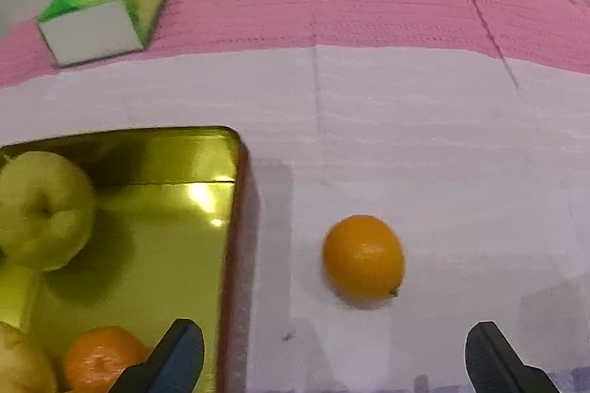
- From the camera's angle, does the green apple head right if it's pushed at the loose orange seen at x=363, y=256?
- yes
- To put the green apple on the opposite side of the loose orange seen at x=363, y=256 in the camera's view, should it be moved left or right?
- right
- Suppose the lens faces north horizontally: is the green tissue box seen at x=109, y=4 more to the west or east of the image centre?
- west
